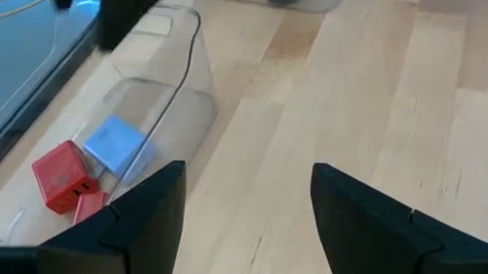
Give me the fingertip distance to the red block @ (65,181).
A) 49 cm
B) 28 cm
B
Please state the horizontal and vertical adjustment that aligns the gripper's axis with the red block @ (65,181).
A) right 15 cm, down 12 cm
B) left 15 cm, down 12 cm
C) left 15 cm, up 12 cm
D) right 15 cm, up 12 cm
B
